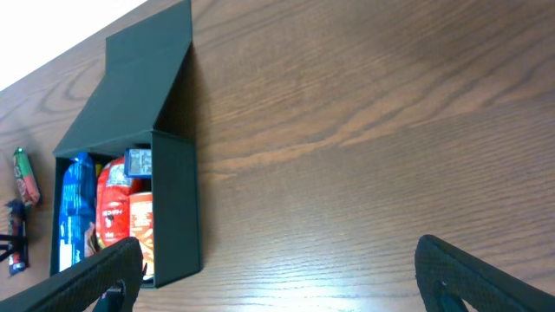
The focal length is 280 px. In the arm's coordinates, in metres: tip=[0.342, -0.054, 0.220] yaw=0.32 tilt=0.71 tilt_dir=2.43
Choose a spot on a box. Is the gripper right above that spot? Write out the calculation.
Box: pixel (120, 120)
Where the gripper would land: (361, 220)
Error right in the image ≈ -0.303 m
Error up in the image ≈ 0.125 m
Image right, in the arm's axes = (cos(yaw), sin(yaw)) = (cos(0.32), sin(0.32)) = (0.949, 0.315)
Image up, in the arm's axes = (-sin(yaw), cos(yaw)) = (-0.315, 0.949)
Move = error right × image right + error up × image up = -0.303 × (0.949, 0.315) + 0.125 × (-0.315, 0.949) = (-0.327, 0.023) m
New position = tip + move = (0.342, -0.054) + (-0.327, 0.023) = (0.015, -0.031) m
Distance to move = √((-0.327)² + 0.023²) = 0.328 m
Lined up (within 0.02 m)? 0.328 ≥ 0.02, so no
